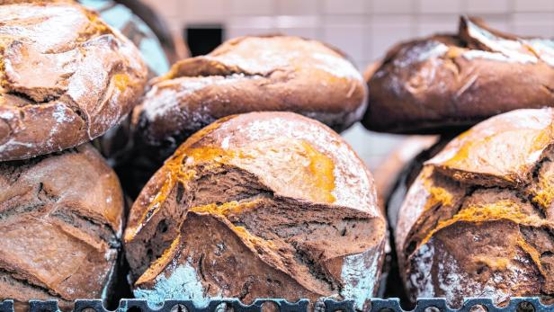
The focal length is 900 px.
(1) How long is the round bread loaf at pixel column 249, row 88 from one end to the other? Measure in millimeters.
Solution: 230
(2) Looking at this photo, what's the depth of the round bread loaf at pixel column 249, row 88? Measure in millimeters.
Solution: 891
